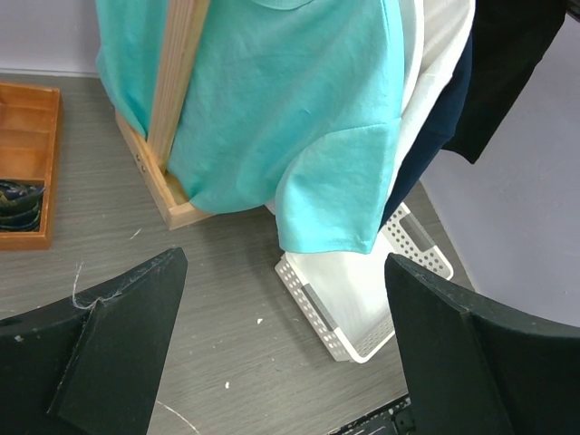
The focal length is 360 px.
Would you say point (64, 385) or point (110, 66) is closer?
point (64, 385)

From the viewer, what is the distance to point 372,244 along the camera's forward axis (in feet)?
1.176

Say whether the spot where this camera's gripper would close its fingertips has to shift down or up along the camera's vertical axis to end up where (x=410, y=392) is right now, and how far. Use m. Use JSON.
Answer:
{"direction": "down", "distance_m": 0.042}

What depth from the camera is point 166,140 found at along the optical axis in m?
0.520

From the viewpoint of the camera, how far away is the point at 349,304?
25.54 inches

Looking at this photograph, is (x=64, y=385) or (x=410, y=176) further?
(x=410, y=176)

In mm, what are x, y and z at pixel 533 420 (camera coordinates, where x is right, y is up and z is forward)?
(45, -37, 65)

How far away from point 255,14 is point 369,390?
57.1 cm

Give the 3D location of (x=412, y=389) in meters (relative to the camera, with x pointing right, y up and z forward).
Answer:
(0.041, -0.057, 0.117)

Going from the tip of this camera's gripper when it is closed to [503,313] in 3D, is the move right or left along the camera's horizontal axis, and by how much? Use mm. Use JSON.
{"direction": "right", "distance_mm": 54}

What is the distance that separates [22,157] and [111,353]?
0.583 metres

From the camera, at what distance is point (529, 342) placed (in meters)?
0.061

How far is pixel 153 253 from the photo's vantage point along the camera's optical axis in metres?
0.559

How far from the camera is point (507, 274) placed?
79.7 cm

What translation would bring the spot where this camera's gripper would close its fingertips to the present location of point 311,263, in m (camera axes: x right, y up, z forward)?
(0.041, -0.065, 0.505)

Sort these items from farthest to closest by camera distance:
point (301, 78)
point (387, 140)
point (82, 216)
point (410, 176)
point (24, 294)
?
1. point (82, 216)
2. point (24, 294)
3. point (410, 176)
4. point (301, 78)
5. point (387, 140)

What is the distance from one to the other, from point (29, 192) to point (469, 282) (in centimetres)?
84.8

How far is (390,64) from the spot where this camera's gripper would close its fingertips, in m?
0.196

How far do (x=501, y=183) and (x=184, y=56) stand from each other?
0.715m

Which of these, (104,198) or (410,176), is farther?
(104,198)

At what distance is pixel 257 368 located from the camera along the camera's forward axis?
0.540 meters

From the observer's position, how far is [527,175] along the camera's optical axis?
732 millimetres

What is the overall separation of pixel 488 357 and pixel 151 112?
1.744 feet

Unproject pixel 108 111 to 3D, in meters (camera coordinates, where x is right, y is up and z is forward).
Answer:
(-0.331, 0.194, 0.639)

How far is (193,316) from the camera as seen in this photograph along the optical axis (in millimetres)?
539

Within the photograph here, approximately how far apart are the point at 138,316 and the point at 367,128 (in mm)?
235

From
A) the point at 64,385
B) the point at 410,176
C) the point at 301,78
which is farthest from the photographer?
the point at 410,176
